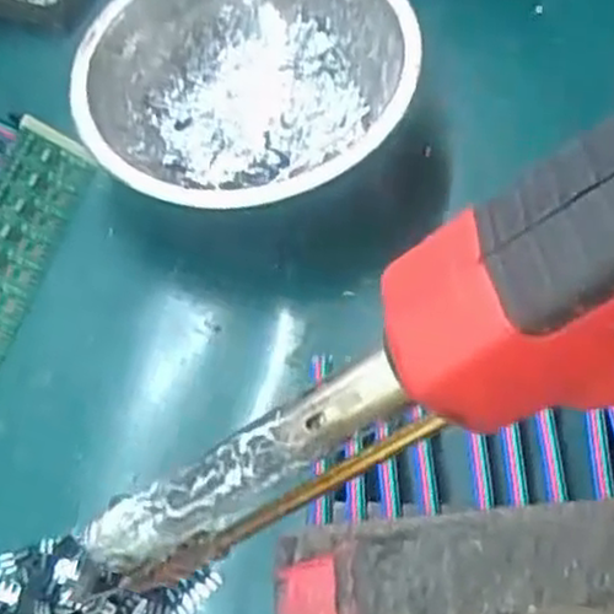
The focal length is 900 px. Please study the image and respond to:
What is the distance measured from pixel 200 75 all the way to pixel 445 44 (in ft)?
0.34

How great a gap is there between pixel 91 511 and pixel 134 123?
151mm

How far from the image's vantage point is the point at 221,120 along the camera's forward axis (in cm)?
34.9

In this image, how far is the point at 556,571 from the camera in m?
0.23

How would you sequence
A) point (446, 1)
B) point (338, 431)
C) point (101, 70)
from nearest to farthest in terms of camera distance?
point (338, 431)
point (101, 70)
point (446, 1)

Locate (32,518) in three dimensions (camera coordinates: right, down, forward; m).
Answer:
(-0.088, 0.068, 0.294)

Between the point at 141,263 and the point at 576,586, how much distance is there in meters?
0.19

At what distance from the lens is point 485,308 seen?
132 mm

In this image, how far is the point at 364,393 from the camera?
6.17 inches

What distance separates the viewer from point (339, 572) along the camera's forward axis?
0.24 metres

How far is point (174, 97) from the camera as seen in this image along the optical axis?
1.213 feet

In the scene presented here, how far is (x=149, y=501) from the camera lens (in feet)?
0.60

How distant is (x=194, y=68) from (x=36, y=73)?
0.08 m

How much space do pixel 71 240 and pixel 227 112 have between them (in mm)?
77

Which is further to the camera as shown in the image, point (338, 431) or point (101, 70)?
point (101, 70)

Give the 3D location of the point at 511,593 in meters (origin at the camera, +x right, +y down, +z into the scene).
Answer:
(0.053, 0.074, 0.230)

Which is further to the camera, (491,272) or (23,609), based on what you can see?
(23,609)

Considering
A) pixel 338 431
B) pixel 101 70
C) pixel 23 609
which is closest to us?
pixel 338 431

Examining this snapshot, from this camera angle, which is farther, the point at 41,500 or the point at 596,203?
the point at 41,500

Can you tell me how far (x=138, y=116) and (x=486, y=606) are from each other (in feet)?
0.75

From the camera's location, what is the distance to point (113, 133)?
0.34 metres

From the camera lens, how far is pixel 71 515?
292mm

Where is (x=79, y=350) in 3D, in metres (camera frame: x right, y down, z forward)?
(-0.080, 0.015, 0.320)
